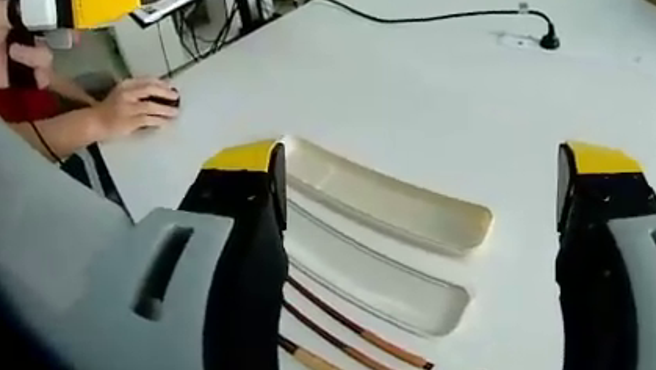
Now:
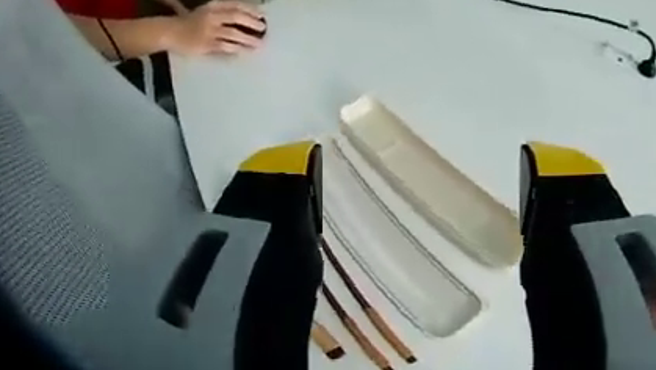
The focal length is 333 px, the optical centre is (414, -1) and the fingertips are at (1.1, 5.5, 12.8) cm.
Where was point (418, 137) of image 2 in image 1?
[348, 160]
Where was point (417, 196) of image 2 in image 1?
[364, 213]
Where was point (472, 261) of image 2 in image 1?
[438, 256]
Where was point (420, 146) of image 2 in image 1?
[354, 168]
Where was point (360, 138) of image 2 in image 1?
[294, 176]
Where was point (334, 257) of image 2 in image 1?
[309, 293]
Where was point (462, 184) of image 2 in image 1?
[404, 190]
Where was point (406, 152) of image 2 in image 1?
[342, 177]
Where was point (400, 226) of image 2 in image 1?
[358, 245]
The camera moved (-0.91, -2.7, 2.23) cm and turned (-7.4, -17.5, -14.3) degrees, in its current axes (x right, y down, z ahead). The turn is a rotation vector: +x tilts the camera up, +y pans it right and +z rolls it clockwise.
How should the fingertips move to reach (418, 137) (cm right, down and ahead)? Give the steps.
Same point in image 1: (348, 160)
Lens distortion: too large to triangulate
Depth ≈ 32.7 cm
Right of the camera ≈ 0.4 cm
Down from the camera ≈ 14.4 cm
From the fingertips = (right, down, depth) − fingertips = (0.4, 14.4, 32.7) − (1.1, 5.5, 12.8) = (-0.7, 8.9, 19.9) cm
Between the fingers? no
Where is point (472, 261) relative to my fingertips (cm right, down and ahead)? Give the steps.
Same point in image 1: (438, 256)
Lens distortion: too large to triangulate
Depth ≈ 21.9 cm
Right of the camera ≈ 4.9 cm
Down from the camera ≈ 22.7 cm
From the fingertips = (right, down, depth) − fingertips = (4.9, 22.7, 21.9) − (1.1, 5.5, 12.8) = (3.8, 17.2, 9.1) cm
Between the fingers? no
